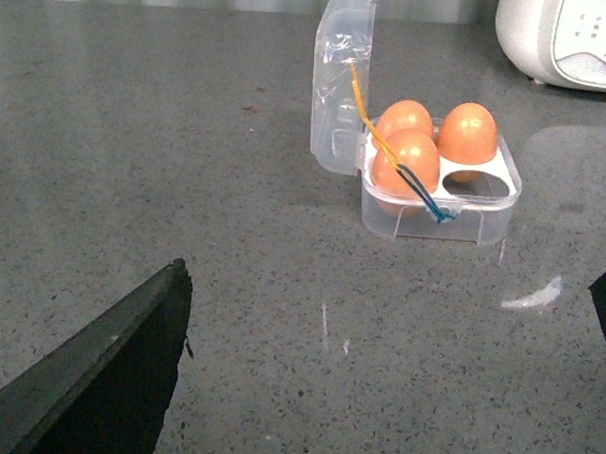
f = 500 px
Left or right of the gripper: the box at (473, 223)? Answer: Right.
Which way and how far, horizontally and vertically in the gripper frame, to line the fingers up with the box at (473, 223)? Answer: 6.9 cm right, 11.0 cm down.
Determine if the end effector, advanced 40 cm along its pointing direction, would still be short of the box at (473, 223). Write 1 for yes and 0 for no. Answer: 0
